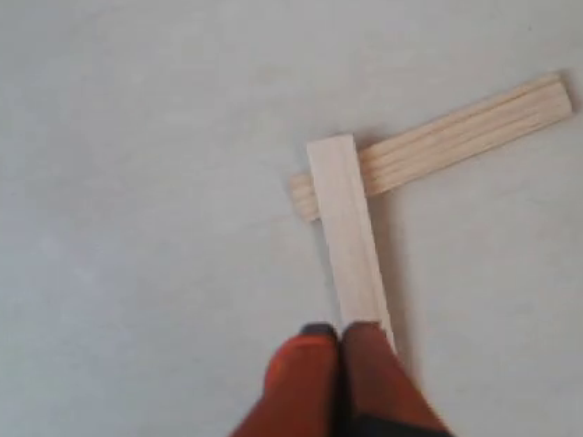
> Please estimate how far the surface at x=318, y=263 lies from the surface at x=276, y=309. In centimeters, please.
About 2.3 centimetres
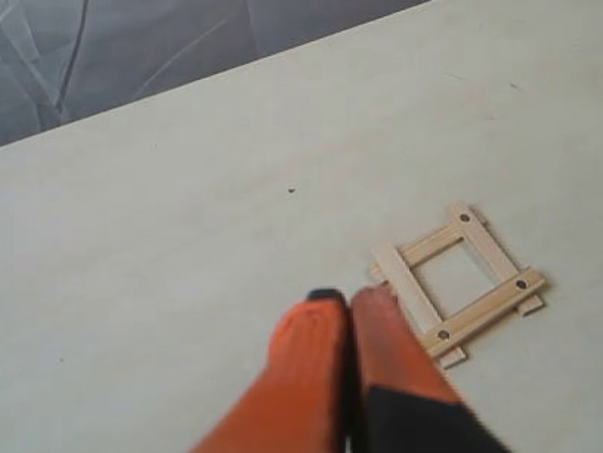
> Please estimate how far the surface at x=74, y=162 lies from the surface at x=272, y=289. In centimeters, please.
About 24.7 centimetres
